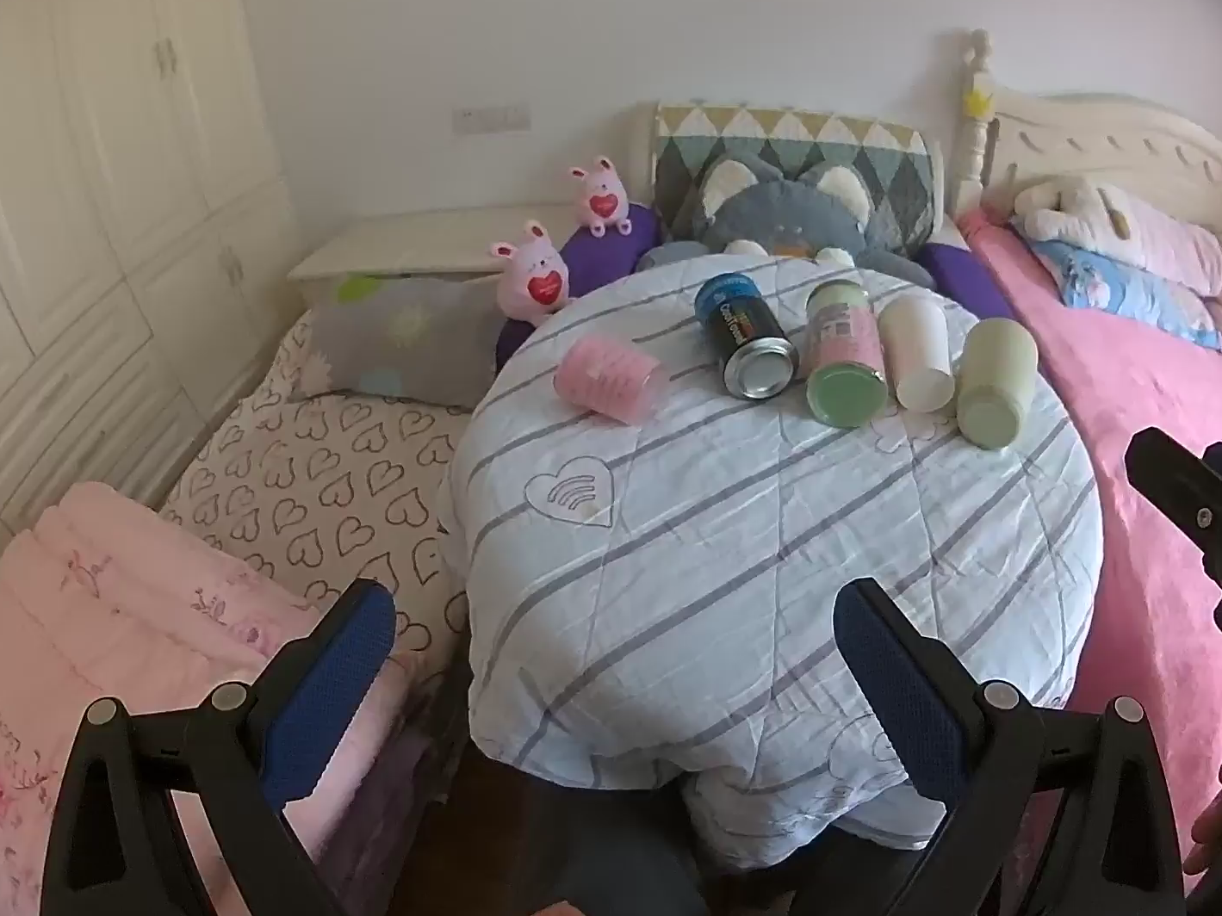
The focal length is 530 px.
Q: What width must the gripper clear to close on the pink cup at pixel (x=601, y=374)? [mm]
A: 75 mm
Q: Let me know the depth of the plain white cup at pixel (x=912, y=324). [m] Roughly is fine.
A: 0.39 m
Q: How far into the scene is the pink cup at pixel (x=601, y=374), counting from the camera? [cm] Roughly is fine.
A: 39 cm
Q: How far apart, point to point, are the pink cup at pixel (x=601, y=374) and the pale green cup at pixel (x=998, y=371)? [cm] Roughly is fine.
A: 32 cm
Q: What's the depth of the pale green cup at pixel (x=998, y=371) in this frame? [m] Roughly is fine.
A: 0.34 m
